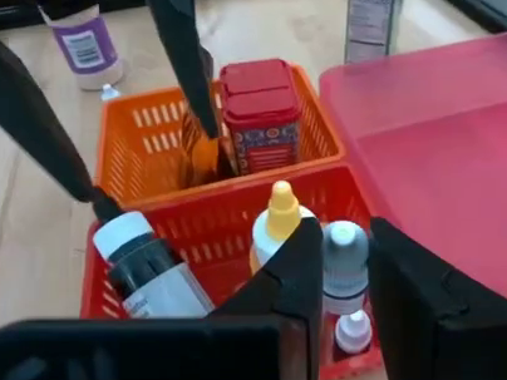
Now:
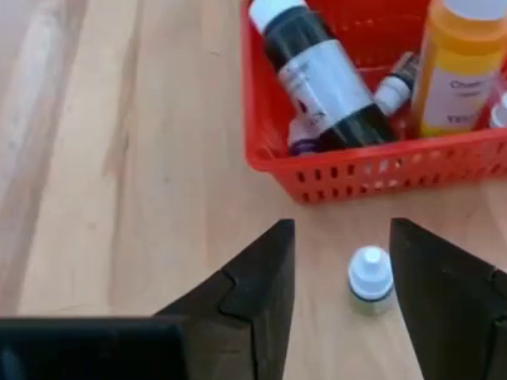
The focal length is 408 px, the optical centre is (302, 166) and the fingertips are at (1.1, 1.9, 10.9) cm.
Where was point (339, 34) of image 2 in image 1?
[193, 239]
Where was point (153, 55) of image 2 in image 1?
[18, 250]
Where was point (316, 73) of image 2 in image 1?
[158, 305]
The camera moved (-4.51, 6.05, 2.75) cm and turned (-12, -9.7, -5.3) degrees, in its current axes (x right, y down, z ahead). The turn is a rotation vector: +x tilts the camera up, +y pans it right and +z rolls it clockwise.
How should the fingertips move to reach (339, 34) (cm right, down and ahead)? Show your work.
Same point in image 1: (193, 239)
Lens distortion: small
Corrected for the turn = (193, 239) rotated by (12, 9.7, 5.3) degrees = (263, 145)
Shift in y = 145 - 34 = 111 px
Pixels from centre = 145 - 166 = -21 px
Depth = (focal length * move down - pixels from centre * move ahead) / shift = (408 * 6.05 - (-21) * 2.75) / 111 = (2468.4 - (-57.75)) / 111 = 2526.15 / 111 = 22.8 cm
Right of the camera = (x - centre x) * depth / focal length = (339 - 302) * 22.8 / 408 = 2.1 cm
Down from the camera = (y - centre y) * depth / focal length = (34 - 166) * 22.8 / 408 = -7.4 cm
From the fingertips = (right, down, depth) - fingertips = (2.1, -7.4, 22.8) - (1.1, 1.9, 10.9) = (1.0, -9.3, 11.9) cm
Between the fingers? no
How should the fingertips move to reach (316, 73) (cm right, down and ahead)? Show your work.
Same point in image 1: (158, 305)
Lens distortion: small
Corrected for the turn = (158, 305) rotated by (12, 9.7, 5.3) degrees = (229, 201)
Shift in y = 201 - 73 = 128 px
Pixels from centre = 201 - 166 = 35 px
Depth = (focal length * move down - pixels from centre * move ahead) / shift = (408 * 6.05 - 35 * 2.75) / 128 = (2468.4 - 96.25) / 128 = 2372.15 / 128 = 18.5 cm
Right of the camera = (x - centre x) * depth / focal length = (316 - 302) * 18.5 / 408 = 0.6 cm
Down from the camera = (y - centre y) * depth / focal length = (73 - 166) * 18.5 / 408 = -4.2 cm
From the fingertips = (right, down, depth) - fingertips = (0.6, -4.2, 18.5) - (1.1, 1.9, 10.9) = (-0.5, -6.1, 7.6) cm
Between the fingers? no
